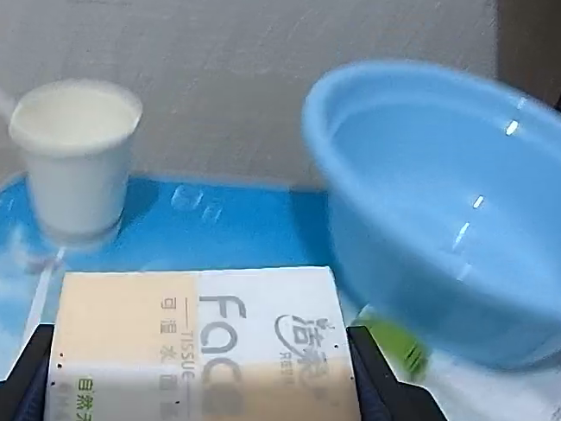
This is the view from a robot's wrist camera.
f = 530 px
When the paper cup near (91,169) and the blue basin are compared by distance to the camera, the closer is the paper cup.
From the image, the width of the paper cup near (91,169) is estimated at 0.061 m.
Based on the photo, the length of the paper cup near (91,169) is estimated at 0.098 m.
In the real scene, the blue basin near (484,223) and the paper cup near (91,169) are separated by 0.300 m, point to point.
